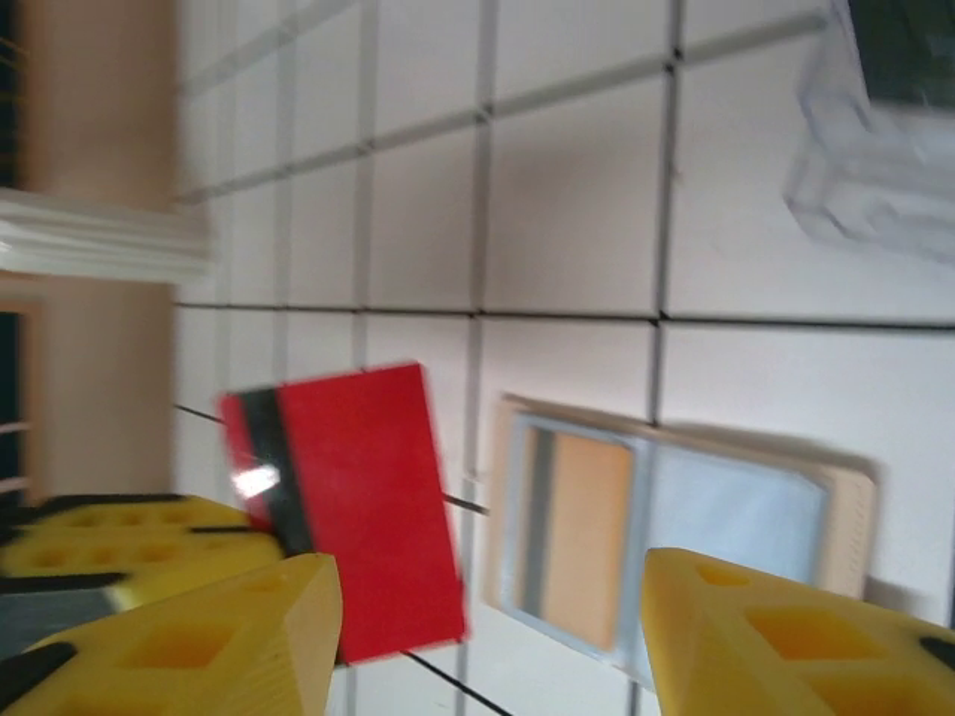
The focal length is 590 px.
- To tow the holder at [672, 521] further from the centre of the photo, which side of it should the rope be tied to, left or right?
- Right
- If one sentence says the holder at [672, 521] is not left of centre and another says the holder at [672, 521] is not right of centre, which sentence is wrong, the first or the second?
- The second
